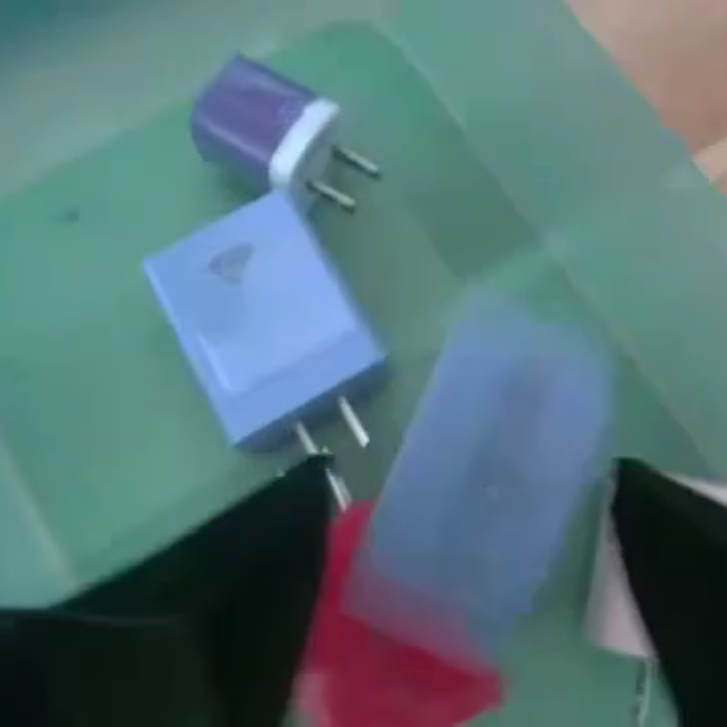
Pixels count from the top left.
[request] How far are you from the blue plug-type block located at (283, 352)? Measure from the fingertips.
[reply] About 2.9in from the blue plug-type block located at (283, 352).
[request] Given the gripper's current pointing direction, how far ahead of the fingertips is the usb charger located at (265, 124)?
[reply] Approximately 3.7in.
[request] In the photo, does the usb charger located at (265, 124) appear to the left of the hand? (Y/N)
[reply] Y
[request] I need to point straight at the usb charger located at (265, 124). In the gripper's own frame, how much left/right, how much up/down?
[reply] In the end effector's frame, pointing the fingers straight at the usb charger located at (265, 124) calls for a shift of 1.9in left and 2.3in up.
